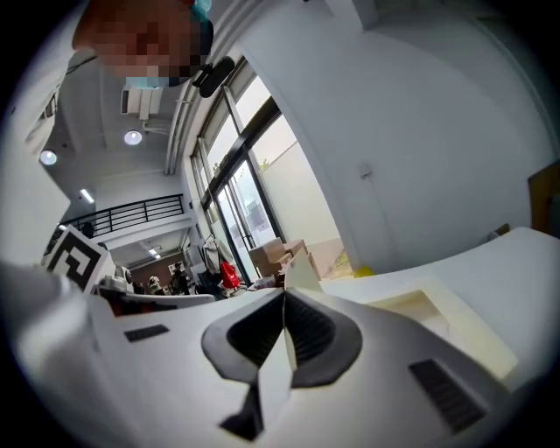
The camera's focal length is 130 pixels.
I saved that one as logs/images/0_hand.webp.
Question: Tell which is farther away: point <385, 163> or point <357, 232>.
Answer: point <357, 232>

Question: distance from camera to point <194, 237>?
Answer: 13.8ft

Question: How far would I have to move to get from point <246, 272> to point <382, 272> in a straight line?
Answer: 9.0ft

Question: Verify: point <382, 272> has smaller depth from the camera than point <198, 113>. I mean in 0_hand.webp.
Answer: yes

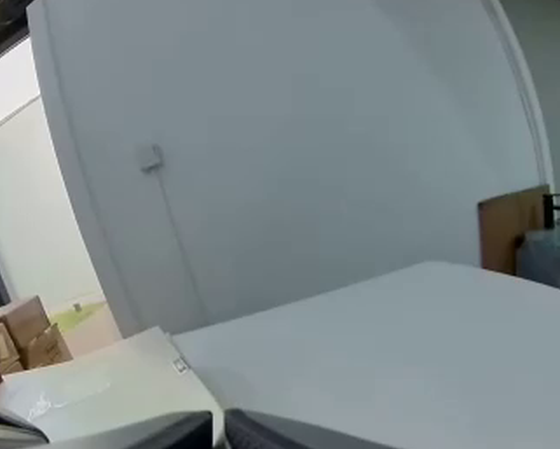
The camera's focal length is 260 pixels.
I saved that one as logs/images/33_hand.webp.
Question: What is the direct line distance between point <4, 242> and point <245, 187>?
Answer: 5.0ft

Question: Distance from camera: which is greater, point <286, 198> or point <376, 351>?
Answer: point <286, 198>

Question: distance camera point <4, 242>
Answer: 3.5ft

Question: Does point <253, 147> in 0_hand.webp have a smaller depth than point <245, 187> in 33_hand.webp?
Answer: no

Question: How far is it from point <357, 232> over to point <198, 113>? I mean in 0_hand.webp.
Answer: 14.1ft

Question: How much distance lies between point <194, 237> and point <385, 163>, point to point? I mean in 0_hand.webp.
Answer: 17.6ft

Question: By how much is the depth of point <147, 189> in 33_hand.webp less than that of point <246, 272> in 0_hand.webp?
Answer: 6.6ft

